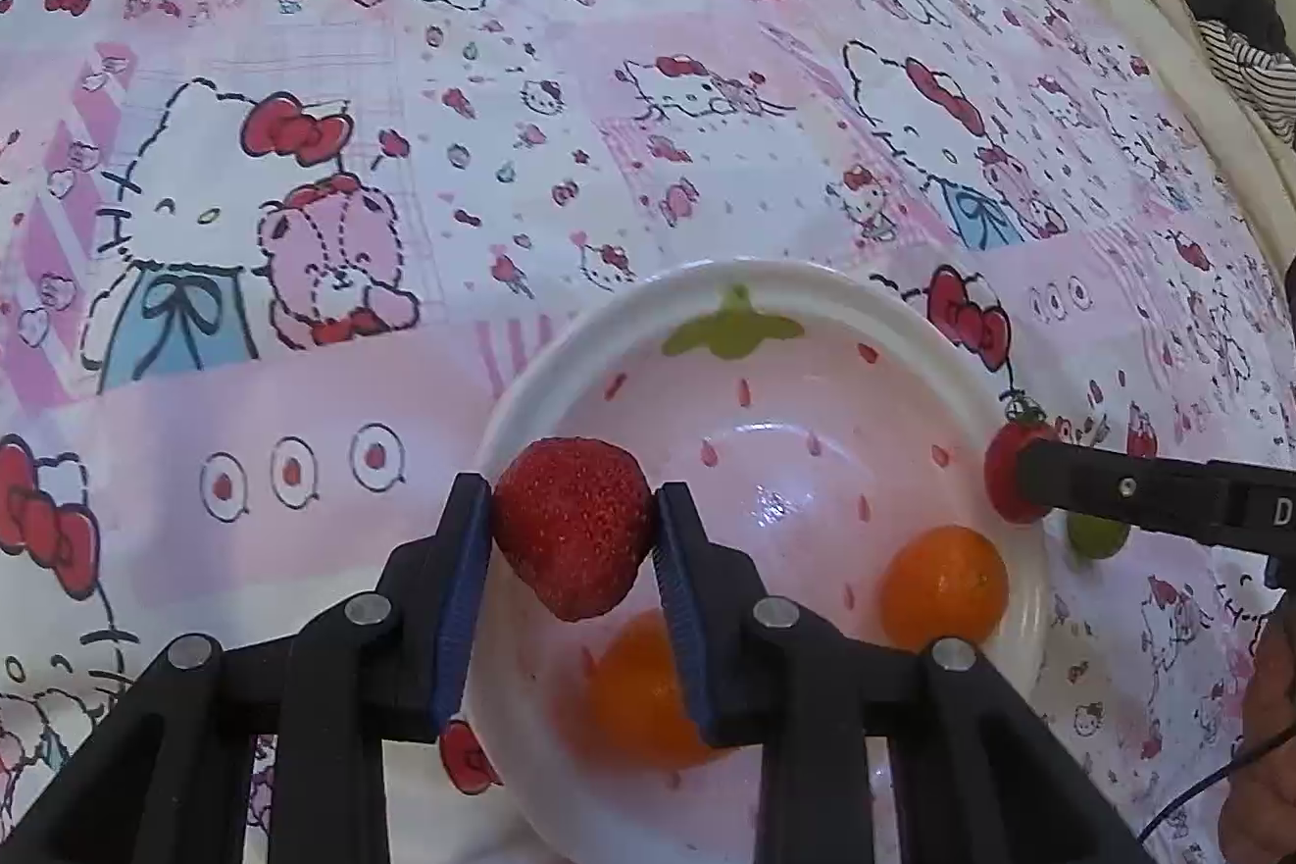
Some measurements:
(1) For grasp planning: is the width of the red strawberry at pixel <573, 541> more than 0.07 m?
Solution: No.
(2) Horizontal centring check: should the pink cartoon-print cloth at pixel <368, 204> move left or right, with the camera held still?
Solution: right
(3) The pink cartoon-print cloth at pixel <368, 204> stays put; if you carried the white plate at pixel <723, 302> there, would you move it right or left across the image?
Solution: left
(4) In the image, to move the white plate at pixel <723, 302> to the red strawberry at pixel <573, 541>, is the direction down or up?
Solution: down
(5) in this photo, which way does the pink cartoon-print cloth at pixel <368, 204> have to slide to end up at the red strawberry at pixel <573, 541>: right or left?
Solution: right
